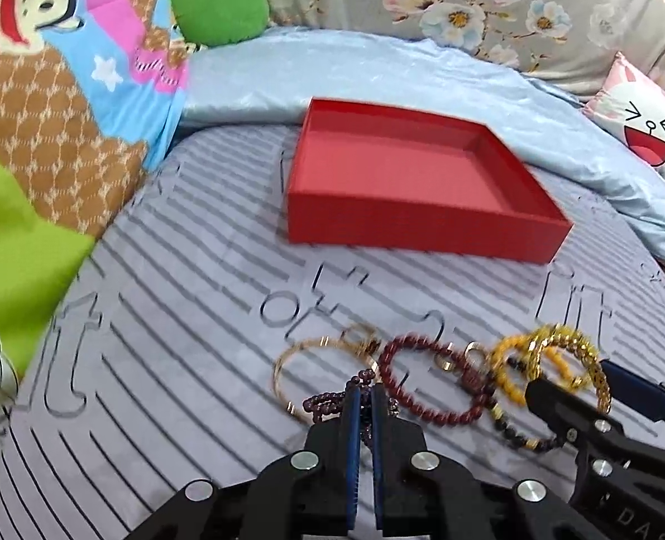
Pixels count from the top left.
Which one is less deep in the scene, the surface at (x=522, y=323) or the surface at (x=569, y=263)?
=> the surface at (x=522, y=323)
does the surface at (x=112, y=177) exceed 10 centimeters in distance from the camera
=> yes
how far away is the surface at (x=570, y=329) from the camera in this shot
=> 22.2 centimeters
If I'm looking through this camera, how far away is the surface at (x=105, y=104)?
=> 32.4 centimeters
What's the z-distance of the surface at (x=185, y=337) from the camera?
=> 19.8 centimeters
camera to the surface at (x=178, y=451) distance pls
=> 14.8 centimeters
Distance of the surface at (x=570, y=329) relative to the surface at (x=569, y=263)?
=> 9.7 centimeters
